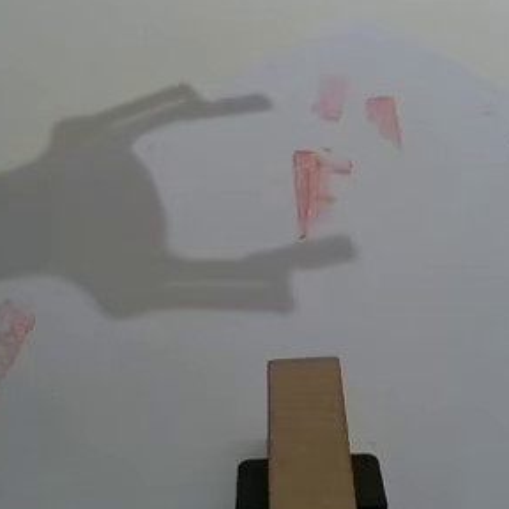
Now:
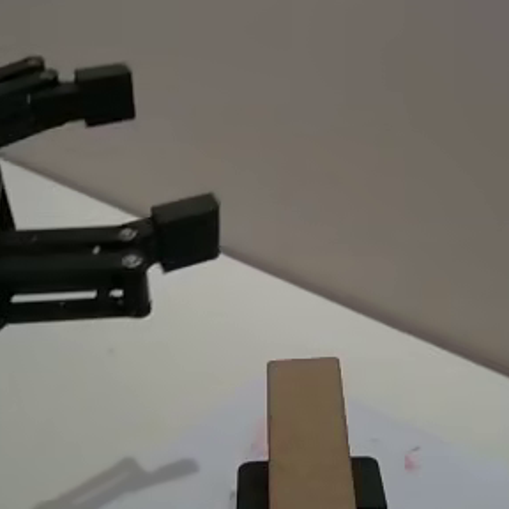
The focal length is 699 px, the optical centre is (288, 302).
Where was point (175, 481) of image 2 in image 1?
[228, 117]
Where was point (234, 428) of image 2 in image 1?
[305, 68]
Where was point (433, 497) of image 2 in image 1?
out of view
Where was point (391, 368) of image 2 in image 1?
out of view
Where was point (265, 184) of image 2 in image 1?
out of view
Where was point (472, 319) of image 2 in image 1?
out of view
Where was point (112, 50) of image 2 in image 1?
out of view
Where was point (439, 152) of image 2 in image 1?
out of view
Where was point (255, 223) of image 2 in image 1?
out of view
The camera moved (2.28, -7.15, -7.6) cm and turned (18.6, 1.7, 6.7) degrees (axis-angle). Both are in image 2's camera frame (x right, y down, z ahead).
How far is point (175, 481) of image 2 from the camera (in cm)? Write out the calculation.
Match in image 1: (228, 117)
Lens distortion: small
Corrected for the turn = (228, 117) rotated by (-18.6, -1.7, -6.7) degrees = (201, 357)
Parallax in y = 357 - 481 = -124 px
Pixels from centre = 357 - 302 = 55 px
Depth = (focal length * move down - pixels from centre * move ahead) / parallax = (699 * (-7.15) - 55 * (-7.6)) / (-124) = (-4997.85 - (-418)) / (-124) = -4579.85 / (-124) = 36.9 cm
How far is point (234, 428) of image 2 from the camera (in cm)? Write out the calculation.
Match in image 1: (305, 68)
Lens distortion: small
Corrected for the turn = (305, 68) rotated by (-18.6, -1.7, -6.7) degrees = (271, 303)
Parallax in y = 303 - 428 = -125 px
Pixels from centre = 303 - 302 = 1 px
Depth = (focal length * move down - pixels from centre * move ahead) / parallax = (699 * (-7.15) - 1 * (-7.6)) / (-125) = (-4997.85 - (-7.6)) / (-125) = -4990.25 / (-125) = 39.9 cm
